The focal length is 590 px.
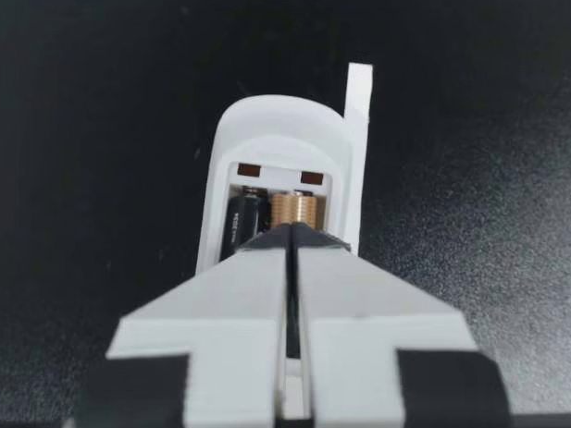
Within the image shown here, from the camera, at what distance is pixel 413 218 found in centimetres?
21.1

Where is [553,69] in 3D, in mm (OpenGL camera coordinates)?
(102, 55, -222)

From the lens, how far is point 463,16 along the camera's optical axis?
22.4 centimetres

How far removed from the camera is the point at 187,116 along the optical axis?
8.48 inches

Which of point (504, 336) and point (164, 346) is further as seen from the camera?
point (504, 336)

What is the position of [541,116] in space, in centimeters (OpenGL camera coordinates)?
(9.6, 3.7, -21.8)

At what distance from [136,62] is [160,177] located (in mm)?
45

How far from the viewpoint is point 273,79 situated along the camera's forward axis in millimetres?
218

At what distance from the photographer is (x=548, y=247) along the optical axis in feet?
0.69

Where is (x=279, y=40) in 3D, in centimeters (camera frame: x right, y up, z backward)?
(-0.2, 6.5, -22.1)

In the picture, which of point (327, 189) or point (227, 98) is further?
point (227, 98)

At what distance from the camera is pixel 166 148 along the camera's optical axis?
0.21m

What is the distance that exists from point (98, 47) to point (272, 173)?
8.5 cm

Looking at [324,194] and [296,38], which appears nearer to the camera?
[324,194]

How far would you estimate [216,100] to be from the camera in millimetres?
217

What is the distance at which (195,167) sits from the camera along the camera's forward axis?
0.697 feet

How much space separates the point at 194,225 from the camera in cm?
20.9

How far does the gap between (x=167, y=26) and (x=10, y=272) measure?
0.344 ft

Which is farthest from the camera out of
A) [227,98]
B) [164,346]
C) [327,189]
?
[227,98]

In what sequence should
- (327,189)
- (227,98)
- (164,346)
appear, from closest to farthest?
(164,346) → (327,189) → (227,98)

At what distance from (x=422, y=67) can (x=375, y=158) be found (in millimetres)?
40

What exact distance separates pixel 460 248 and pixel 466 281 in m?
0.01

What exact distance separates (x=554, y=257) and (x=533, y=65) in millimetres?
74
